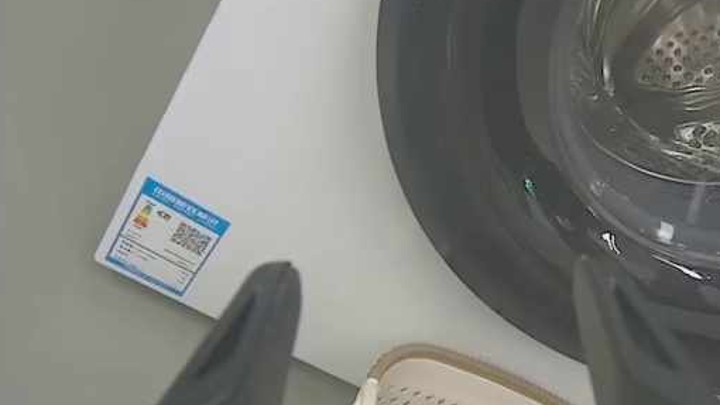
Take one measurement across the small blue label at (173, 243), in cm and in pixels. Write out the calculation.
Actual span ≈ 6.4 cm
Edge pixels: (126, 217), (204, 261)
Apparent span = √((204 − 126)² + (261 − 217)²) = 90 px
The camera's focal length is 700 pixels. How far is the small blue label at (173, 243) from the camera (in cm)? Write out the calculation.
Distance = focal length × actual span / apparent span = 700 × 6.4 / 90 = 49.8 cm
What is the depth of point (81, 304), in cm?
53.7
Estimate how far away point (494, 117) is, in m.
0.411
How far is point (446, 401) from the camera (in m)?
0.578
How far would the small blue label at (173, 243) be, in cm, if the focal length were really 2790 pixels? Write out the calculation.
Distance = focal length × actual span / apparent span = 2790 × 6.4 / 90 = 198.4 cm
